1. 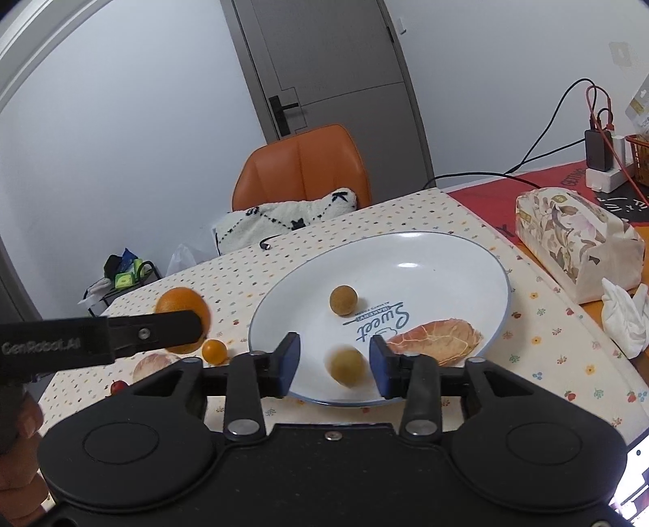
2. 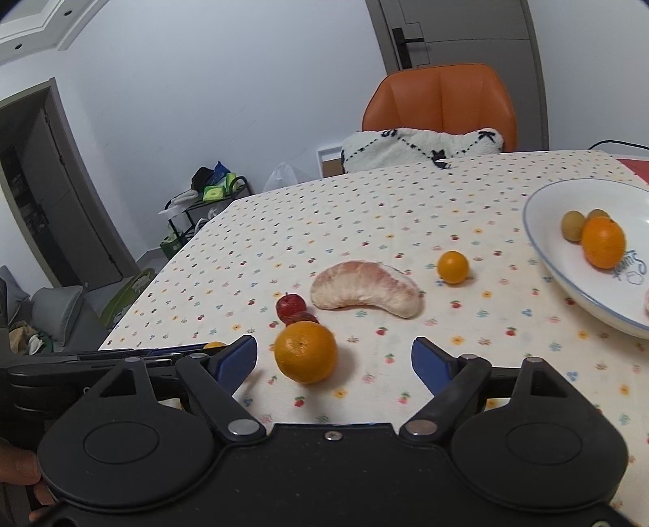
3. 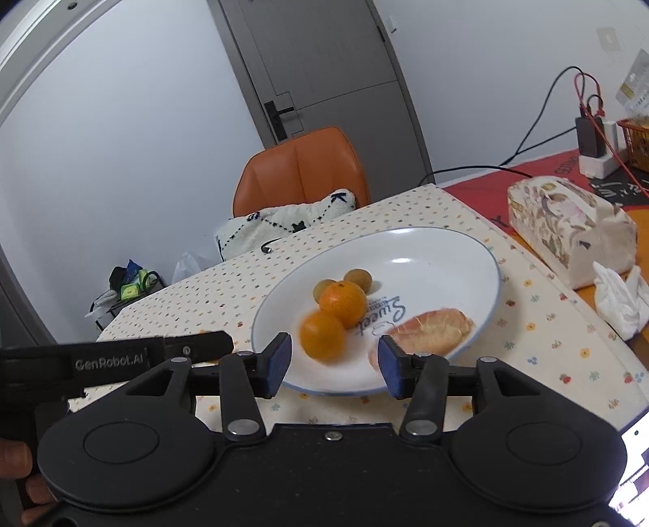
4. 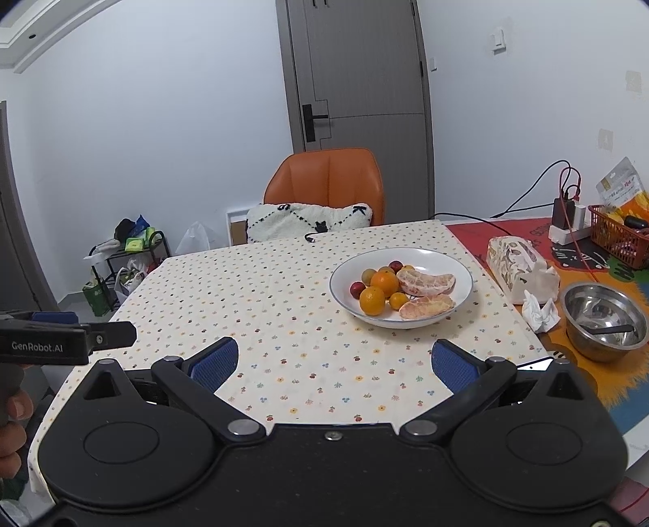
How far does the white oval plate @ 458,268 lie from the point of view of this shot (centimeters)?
The depth is 44.1 centimeters.
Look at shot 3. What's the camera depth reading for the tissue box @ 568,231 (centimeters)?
That's 18.2 centimeters.
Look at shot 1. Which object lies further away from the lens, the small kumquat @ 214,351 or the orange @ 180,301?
The small kumquat is more distant.
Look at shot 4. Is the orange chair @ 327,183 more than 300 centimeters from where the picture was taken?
no
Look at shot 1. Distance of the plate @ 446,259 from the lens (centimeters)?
26.7 centimeters from the camera.
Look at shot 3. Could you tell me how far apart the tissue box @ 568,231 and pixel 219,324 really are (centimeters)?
Roughly 38.5 centimeters in a straight line.
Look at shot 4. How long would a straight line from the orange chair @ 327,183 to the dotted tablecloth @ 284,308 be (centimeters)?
Straight line: 79.5 centimeters.
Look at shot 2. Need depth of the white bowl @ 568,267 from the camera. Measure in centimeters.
Around 18.7 centimeters.
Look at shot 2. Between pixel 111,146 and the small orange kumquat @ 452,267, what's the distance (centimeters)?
About 276.6 centimeters, straight-line.
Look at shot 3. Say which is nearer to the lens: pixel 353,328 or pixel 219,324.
Pixel 353,328 is in front.
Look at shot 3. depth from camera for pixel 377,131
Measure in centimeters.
Close to 162.5 centimeters.
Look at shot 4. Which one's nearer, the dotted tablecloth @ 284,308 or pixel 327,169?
The dotted tablecloth @ 284,308, it seems.
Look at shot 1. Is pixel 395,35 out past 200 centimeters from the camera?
no
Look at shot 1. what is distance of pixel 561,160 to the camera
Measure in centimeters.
I'd say 65.2 centimeters.
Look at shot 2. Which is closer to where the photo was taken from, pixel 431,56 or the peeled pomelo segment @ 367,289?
The peeled pomelo segment @ 367,289 sits closer.
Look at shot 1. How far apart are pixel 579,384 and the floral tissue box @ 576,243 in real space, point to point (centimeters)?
I'd say 10.8 centimeters.
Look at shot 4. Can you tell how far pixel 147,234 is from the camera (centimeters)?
Maybe 178.9 centimeters.
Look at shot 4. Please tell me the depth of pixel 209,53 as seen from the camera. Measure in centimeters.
Maybe 144.4 centimeters.
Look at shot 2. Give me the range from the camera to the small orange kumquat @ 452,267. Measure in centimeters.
That's 21.4 centimeters.
